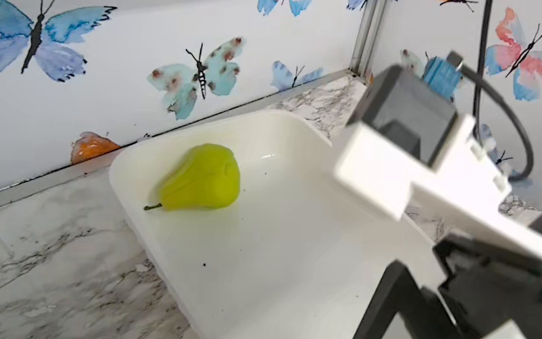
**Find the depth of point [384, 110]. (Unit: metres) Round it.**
0.13 m.

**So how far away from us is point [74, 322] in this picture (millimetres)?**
455 mm.

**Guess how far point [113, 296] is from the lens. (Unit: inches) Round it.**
19 in.

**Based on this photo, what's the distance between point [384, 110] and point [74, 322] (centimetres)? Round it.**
41 cm.

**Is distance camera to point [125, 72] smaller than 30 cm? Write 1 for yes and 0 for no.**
0

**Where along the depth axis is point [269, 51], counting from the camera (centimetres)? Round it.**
73 cm.

